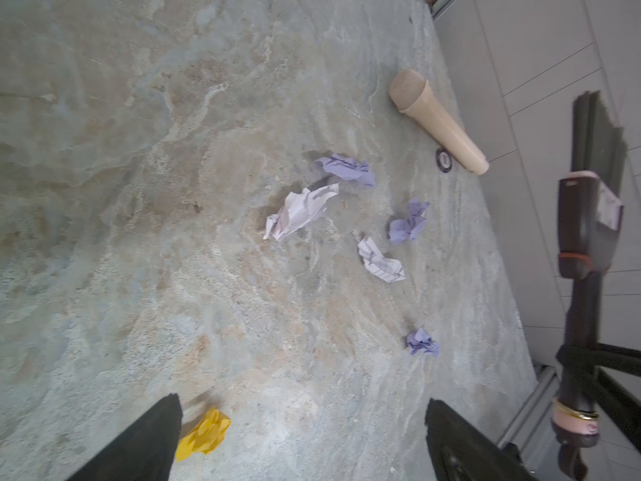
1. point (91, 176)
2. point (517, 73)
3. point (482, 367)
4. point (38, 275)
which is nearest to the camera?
point (38, 275)

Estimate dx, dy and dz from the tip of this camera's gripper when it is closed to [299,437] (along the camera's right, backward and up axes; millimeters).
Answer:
(-14, -168, -129)

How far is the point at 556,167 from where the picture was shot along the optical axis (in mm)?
509

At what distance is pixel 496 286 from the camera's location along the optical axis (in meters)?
0.509

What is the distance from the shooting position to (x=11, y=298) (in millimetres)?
167

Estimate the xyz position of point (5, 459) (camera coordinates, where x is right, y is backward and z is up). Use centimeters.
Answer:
(-20.3, -15.0, -13.1)

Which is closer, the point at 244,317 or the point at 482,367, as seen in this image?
the point at 244,317

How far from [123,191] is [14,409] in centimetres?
15.8

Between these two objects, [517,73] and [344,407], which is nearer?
[344,407]

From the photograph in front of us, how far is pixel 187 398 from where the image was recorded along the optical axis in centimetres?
8.1

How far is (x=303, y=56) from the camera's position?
351 mm

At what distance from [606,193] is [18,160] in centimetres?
43.9

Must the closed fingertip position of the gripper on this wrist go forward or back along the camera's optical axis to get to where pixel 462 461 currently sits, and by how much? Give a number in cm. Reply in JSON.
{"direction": "back", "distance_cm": 2.0}

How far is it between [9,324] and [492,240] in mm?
645

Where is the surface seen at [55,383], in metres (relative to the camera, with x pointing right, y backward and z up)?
(-0.187, -0.170, -0.093)

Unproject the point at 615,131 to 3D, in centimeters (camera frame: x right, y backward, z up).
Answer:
(23.3, -23.6, 8.0)

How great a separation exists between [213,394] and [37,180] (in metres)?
0.207

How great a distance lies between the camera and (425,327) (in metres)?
0.387

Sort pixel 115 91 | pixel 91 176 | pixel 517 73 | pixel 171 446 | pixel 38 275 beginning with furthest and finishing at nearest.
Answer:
pixel 517 73, pixel 115 91, pixel 91 176, pixel 38 275, pixel 171 446

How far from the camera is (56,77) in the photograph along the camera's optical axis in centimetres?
20.5

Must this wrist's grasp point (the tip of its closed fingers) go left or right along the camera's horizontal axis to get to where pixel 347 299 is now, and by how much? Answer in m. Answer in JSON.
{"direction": "right", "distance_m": 0.037}

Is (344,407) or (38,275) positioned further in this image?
(344,407)

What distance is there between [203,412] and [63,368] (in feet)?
0.352

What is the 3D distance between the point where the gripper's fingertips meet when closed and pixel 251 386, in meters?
0.178

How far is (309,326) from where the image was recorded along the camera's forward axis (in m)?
0.286

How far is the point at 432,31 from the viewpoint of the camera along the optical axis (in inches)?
21.06

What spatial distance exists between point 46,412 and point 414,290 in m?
0.392
